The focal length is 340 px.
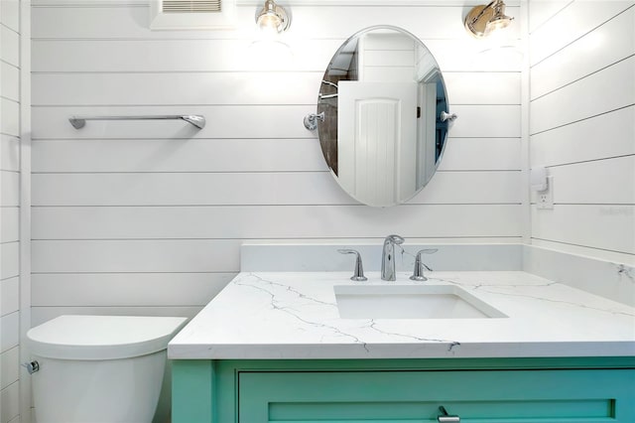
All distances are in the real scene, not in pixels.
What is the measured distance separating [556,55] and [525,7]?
283mm

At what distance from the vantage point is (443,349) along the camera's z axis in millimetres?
634

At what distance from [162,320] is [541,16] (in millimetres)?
1655

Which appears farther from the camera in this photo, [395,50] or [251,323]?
[395,50]

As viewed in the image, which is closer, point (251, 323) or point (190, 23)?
point (251, 323)

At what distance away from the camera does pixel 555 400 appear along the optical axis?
2.21ft

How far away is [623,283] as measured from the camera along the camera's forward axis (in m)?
0.87

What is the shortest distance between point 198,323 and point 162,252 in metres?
0.66

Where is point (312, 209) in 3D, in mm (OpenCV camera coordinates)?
(-20, -9, 1285)

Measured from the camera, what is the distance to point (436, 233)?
4.23ft

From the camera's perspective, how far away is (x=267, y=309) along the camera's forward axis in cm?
84

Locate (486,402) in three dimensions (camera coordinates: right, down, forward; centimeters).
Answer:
(33, 37, 68)

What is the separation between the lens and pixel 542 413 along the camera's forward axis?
0.68m

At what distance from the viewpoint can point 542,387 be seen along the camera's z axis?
0.67 m

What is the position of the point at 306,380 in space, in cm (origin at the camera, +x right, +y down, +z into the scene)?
(-2, 33, 67)

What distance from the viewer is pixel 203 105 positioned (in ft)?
4.21

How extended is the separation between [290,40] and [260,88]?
0.21 metres

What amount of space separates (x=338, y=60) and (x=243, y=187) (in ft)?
1.91

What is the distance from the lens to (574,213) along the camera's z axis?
1.05m

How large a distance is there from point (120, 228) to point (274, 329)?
2.91ft
